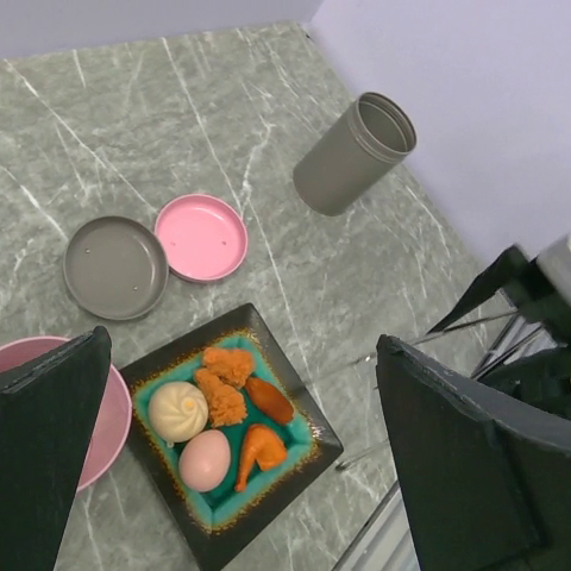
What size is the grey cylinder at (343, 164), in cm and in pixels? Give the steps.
True size ≈ 18.7 cm
Endpoints: (305, 203), (400, 108)
Apparent size = √((400 - 305)² + (203 - 108)²) = 134 px
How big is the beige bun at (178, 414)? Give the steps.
True size ≈ 5.7 cm
Endpoints: (166, 384), (189, 439)
Apparent size = √((189 - 166)² + (439 - 384)²) = 60 px
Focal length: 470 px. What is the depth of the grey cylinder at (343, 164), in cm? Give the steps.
Depth = focal length × true size / apparent size = 470 × 18.7 / 134 = 65.6 cm
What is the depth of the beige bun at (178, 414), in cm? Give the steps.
Depth = focal length × true size / apparent size = 470 × 5.7 / 60 = 44.6 cm
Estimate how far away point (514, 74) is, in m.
0.741
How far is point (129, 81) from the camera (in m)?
0.638
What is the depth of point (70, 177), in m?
0.538
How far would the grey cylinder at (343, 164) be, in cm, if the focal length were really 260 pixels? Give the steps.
Depth = focal length × true size / apparent size = 260 × 18.7 / 134 = 36.3 cm
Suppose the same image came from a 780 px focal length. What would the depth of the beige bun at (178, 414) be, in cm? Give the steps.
Depth = focal length × true size / apparent size = 780 × 5.7 / 60 = 74.1 cm
